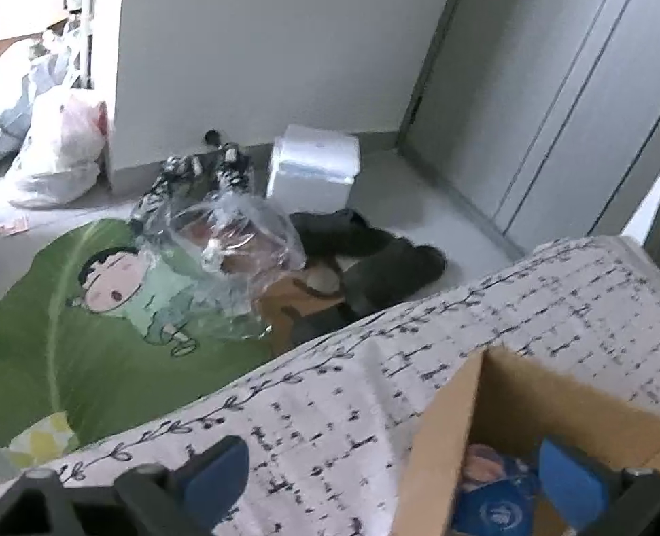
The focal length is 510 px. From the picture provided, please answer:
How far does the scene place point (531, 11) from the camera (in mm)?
1133

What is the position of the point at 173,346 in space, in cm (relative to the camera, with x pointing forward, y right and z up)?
(89.2, -29.0, -13.8)

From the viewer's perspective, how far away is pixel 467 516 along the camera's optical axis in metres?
0.256

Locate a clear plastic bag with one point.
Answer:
[226,243]

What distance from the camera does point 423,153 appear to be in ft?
5.177

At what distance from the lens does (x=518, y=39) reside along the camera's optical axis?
46.83 inches

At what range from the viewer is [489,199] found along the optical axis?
4.614ft

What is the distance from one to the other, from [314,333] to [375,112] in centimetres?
82.8

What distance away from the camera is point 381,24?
4.218 feet

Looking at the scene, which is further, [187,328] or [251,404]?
[187,328]

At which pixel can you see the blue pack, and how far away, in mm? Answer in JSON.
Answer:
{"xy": [494, 513], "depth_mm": 258}

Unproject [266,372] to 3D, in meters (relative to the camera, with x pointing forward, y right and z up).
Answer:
(0.365, -0.047, -0.076)

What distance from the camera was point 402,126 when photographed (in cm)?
161.0

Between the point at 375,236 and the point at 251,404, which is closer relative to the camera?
the point at 251,404

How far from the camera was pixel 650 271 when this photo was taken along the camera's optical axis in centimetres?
54.8

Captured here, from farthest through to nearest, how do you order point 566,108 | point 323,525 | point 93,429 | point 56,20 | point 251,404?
point 56,20 → point 566,108 → point 93,429 → point 251,404 → point 323,525

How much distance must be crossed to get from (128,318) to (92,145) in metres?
0.460

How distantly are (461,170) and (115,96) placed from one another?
0.987 metres

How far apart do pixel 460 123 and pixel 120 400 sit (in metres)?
1.172

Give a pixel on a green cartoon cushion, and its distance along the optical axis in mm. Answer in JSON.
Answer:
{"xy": [83, 331], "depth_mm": 869}
